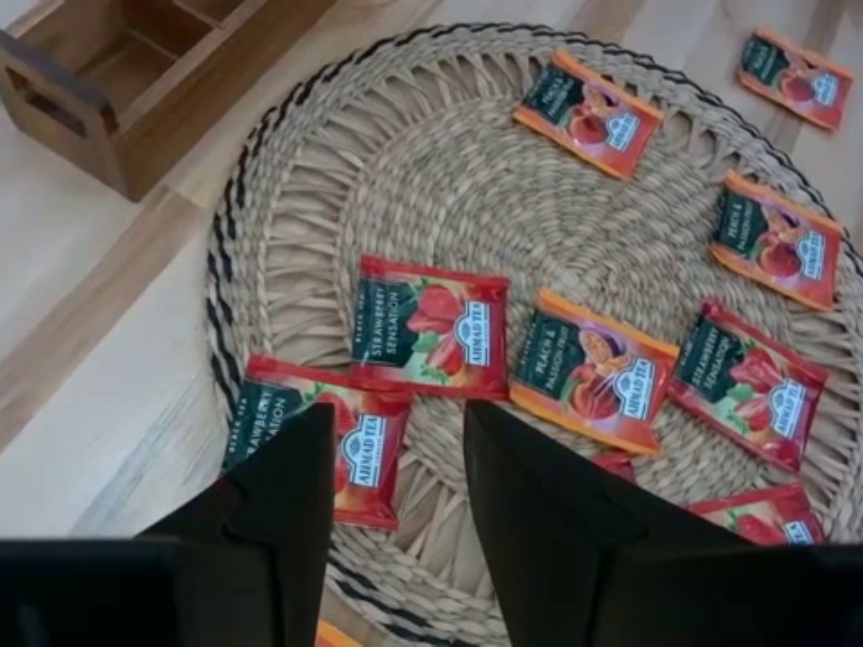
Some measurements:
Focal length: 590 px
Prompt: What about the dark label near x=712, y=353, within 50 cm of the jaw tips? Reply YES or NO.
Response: YES

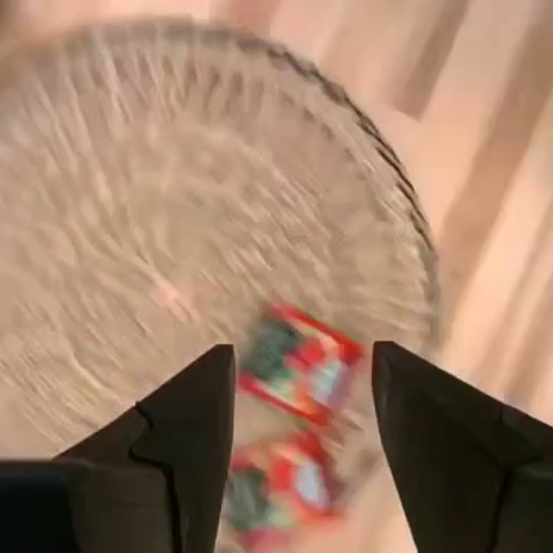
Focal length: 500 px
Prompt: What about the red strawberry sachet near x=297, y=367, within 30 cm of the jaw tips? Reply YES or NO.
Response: YES

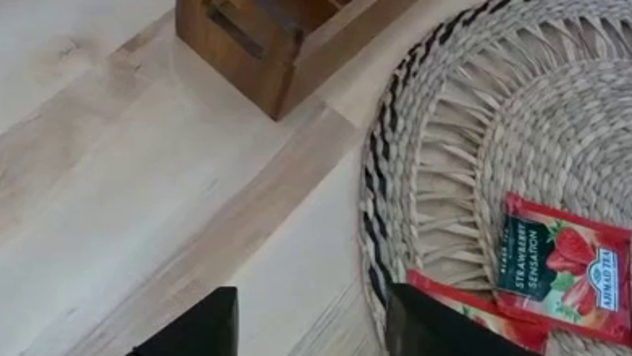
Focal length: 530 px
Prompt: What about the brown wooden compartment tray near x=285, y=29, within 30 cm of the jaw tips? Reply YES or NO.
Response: YES

